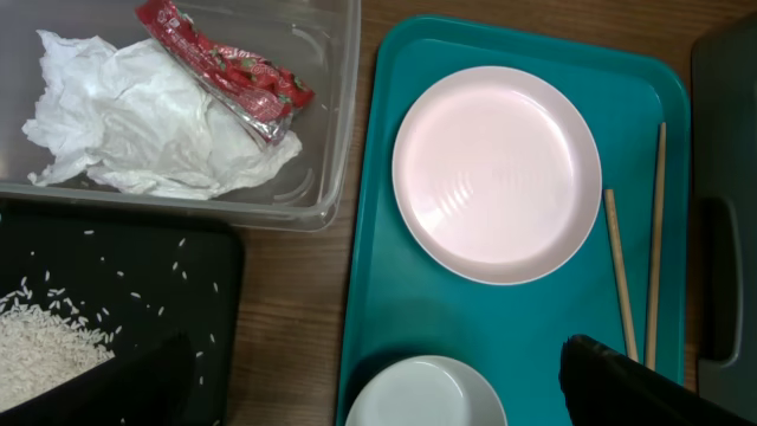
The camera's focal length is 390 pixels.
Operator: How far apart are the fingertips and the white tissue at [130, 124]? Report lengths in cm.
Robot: 27.5
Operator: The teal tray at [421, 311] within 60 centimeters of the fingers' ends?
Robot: yes
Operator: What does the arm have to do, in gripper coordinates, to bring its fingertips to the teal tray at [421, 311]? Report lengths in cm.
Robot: right 3.6, down 14.4 and forward 18.5
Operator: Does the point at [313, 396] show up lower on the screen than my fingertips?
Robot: yes
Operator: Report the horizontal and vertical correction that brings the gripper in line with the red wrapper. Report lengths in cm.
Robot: left 9.0 and up 3.1
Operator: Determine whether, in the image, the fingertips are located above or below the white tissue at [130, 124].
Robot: below
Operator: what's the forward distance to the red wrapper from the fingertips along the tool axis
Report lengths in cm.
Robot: 22.8
